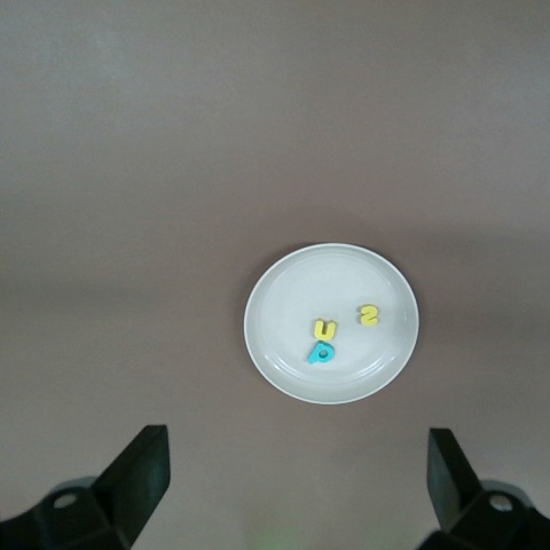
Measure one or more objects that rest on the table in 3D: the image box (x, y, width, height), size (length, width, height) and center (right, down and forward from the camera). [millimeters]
- white plate: [244, 243, 174, 161]; [195, 191, 17]; [66, 59, 515] mm

